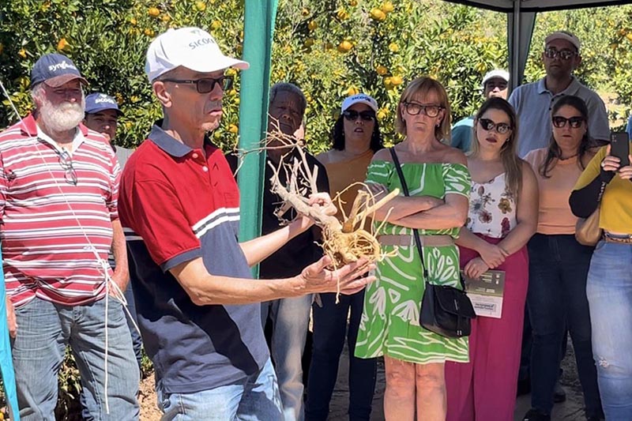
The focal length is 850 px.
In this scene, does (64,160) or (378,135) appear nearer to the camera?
(64,160)

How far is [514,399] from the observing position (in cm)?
442

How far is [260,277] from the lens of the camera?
13.2 feet

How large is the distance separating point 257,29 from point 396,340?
163cm

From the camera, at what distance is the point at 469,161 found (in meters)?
4.54

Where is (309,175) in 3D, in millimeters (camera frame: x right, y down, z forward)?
(-21, -110, 2684)

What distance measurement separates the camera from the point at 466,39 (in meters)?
7.12

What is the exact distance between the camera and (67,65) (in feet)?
12.7

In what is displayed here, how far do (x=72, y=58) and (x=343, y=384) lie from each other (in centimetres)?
287

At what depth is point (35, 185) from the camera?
3660 millimetres

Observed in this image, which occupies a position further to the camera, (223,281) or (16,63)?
(16,63)

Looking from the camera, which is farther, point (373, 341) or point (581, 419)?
point (581, 419)

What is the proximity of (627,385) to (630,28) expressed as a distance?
478 centimetres

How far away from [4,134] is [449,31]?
4090mm

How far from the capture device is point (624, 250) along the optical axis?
3881mm

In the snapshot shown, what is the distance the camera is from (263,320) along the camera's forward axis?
13.3 ft

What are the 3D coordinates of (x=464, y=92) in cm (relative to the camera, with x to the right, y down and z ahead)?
(118, -93, 674)

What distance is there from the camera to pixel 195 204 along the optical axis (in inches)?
94.6

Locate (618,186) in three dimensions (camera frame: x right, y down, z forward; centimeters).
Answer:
(138, -11, 389)

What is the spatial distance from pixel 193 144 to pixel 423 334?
1.80 meters

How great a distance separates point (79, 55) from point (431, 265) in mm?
3124

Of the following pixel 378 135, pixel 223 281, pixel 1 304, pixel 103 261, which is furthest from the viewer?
pixel 378 135

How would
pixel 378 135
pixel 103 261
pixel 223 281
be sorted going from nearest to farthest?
pixel 223 281 → pixel 103 261 → pixel 378 135
